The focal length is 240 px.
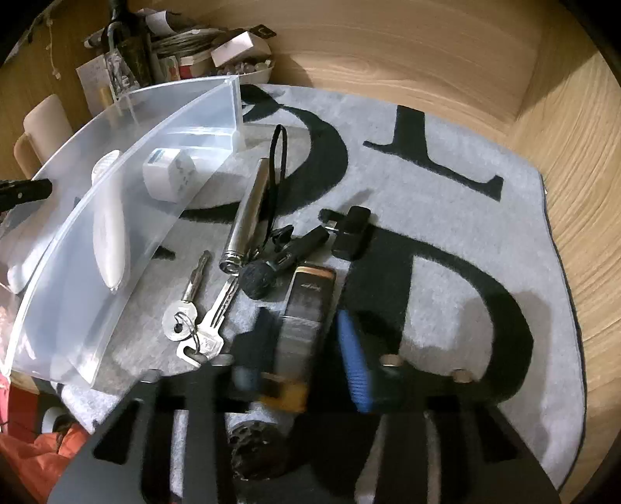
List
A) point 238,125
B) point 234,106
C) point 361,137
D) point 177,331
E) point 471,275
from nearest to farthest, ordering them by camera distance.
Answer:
point 177,331 < point 471,275 < point 234,106 < point 238,125 < point 361,137

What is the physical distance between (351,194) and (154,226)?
0.486 ft

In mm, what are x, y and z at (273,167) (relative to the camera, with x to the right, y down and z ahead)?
(-25, -72, 182)

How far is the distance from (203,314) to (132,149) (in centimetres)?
10.6

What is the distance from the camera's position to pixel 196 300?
0.432 ft

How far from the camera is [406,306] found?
0.132 metres

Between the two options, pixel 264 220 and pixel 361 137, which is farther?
pixel 361 137

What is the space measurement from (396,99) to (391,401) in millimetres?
419

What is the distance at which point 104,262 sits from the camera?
0.119 meters

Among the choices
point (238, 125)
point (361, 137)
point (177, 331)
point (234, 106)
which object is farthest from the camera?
point (361, 137)

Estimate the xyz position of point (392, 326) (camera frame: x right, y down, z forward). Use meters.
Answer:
(0.050, 0.039, 0.125)

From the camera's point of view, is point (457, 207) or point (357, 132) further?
point (357, 132)

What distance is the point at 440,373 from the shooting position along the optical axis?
0.352 feet

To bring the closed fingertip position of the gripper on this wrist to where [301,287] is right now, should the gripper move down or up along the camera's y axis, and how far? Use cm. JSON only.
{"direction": "up", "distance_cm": 2.1}

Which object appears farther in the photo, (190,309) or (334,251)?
(334,251)

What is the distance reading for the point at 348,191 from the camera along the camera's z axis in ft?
0.603

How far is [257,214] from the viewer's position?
156 millimetres

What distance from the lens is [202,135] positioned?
15.6 centimetres

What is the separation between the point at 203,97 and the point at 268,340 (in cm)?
16.8

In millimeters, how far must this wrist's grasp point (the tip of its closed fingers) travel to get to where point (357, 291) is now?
35

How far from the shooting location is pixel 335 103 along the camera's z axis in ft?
0.908

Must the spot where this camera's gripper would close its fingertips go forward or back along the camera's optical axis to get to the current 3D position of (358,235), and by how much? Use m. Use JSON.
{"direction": "forward", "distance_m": 0.024}

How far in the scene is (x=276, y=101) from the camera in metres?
0.279

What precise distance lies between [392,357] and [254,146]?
21.7 cm

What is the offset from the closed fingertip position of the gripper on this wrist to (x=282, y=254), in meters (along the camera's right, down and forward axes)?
(-0.013, -0.038, 0.005)

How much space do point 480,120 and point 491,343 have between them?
37.5 centimetres

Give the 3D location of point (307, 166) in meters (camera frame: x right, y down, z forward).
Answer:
(0.003, -0.080, 0.200)
